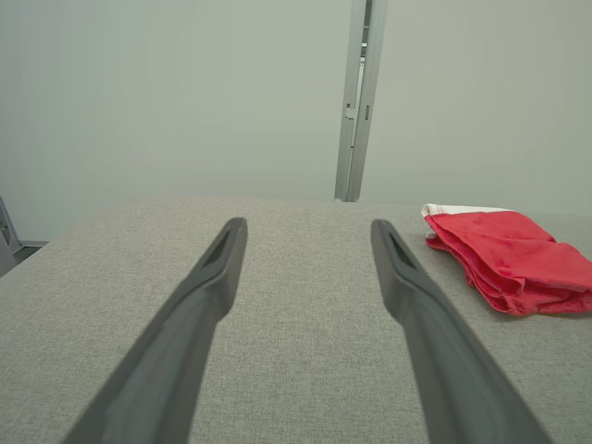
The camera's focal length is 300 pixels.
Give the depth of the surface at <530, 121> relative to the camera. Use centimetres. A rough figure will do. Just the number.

78

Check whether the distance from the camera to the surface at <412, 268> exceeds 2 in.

Yes.

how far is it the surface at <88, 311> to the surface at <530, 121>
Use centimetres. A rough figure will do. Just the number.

103

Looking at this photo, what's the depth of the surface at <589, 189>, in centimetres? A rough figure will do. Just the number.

86

